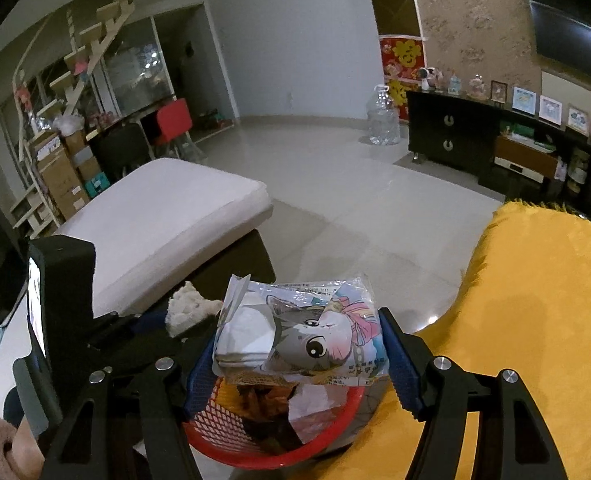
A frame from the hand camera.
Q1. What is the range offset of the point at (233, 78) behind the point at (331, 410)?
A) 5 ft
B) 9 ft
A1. B

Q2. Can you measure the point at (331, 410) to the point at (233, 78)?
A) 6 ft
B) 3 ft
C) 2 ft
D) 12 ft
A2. D

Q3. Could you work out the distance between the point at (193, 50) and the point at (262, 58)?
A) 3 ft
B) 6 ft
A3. B

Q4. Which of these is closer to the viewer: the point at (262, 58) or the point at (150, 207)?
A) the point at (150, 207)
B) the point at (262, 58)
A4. A

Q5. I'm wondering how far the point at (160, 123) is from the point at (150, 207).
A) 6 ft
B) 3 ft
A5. A

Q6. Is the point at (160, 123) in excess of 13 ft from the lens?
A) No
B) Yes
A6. A

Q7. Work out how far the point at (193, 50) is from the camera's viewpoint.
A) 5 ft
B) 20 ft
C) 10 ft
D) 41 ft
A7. C

